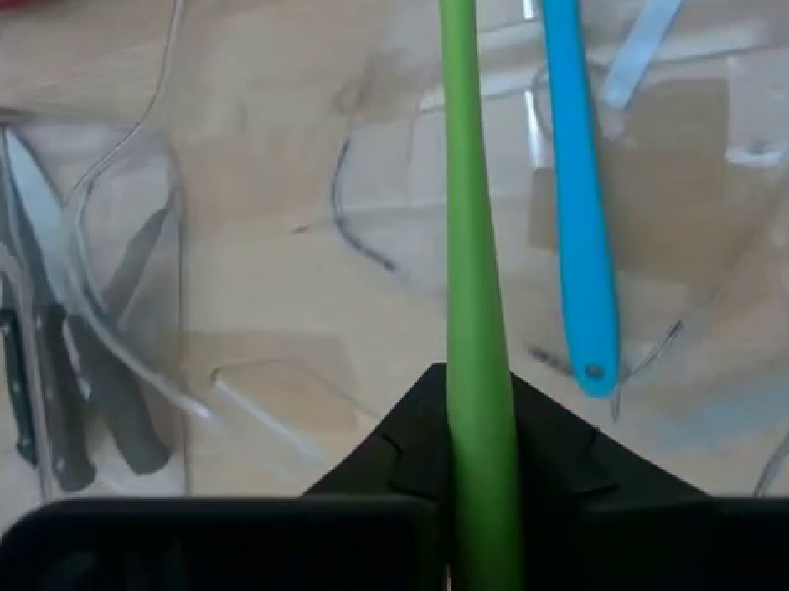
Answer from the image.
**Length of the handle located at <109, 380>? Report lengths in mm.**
102

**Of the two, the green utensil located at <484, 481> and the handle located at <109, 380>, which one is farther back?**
handle

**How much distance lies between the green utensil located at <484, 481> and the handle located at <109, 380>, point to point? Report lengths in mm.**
295

